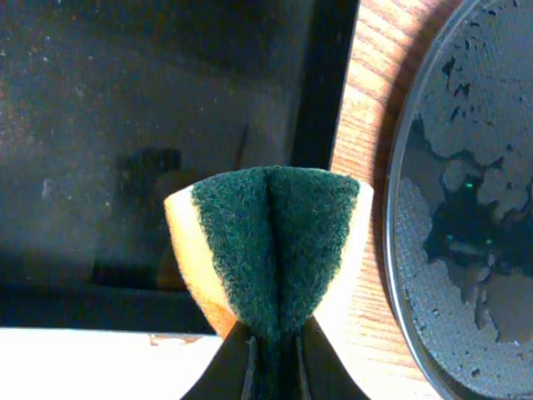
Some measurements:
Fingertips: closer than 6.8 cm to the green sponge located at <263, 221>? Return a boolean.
true
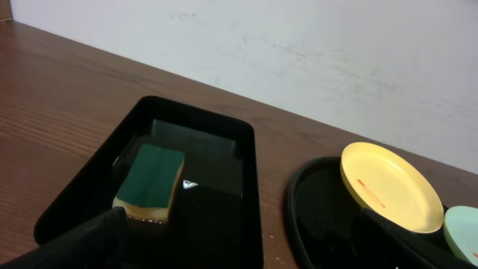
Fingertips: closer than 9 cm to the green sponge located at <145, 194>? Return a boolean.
false
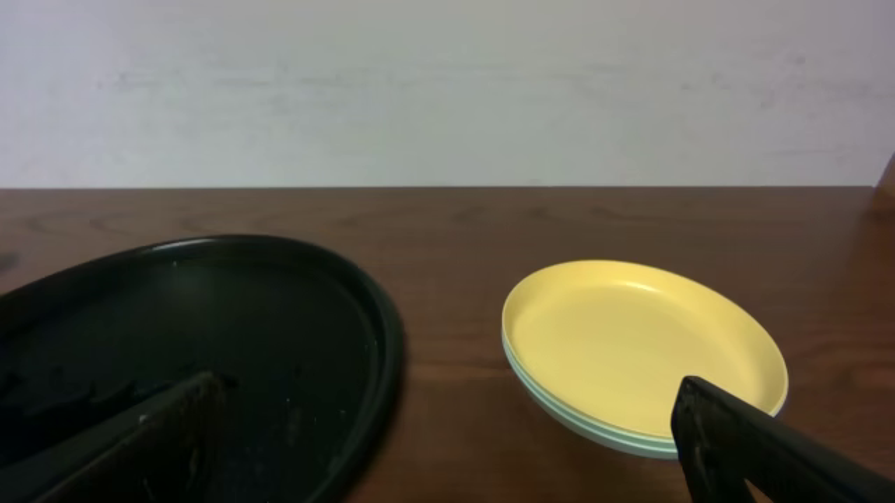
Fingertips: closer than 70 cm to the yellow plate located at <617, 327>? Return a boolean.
true
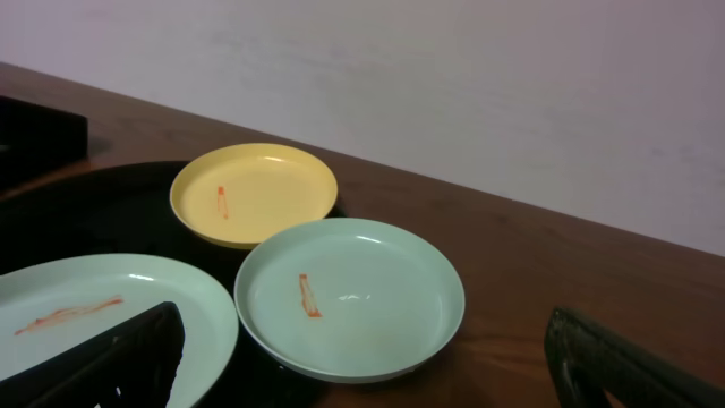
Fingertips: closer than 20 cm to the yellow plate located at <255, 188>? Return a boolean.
false
